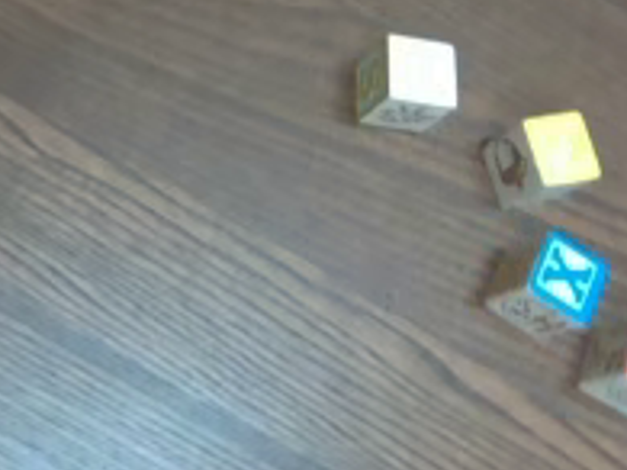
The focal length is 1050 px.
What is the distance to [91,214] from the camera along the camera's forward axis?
16.04 inches

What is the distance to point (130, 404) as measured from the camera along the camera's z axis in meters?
0.393

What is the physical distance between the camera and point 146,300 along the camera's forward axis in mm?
408

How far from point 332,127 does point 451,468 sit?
5.91 inches

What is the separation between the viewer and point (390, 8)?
496 mm

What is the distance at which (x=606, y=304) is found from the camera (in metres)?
0.502

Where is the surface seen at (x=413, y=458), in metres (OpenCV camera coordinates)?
(0.038, 0.090, 0.440)

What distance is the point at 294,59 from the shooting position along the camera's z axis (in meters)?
0.468

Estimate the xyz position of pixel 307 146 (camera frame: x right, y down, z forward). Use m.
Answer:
(-0.005, -0.037, 0.458)

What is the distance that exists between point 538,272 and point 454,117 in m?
0.084

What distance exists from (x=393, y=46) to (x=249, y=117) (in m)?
0.064

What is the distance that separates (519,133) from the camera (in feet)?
1.553

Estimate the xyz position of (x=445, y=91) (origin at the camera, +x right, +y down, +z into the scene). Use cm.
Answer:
(5.0, -5.8, 45.6)

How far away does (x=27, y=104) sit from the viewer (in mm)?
408

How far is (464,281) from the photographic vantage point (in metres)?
0.473

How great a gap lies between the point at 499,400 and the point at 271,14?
0.191 meters
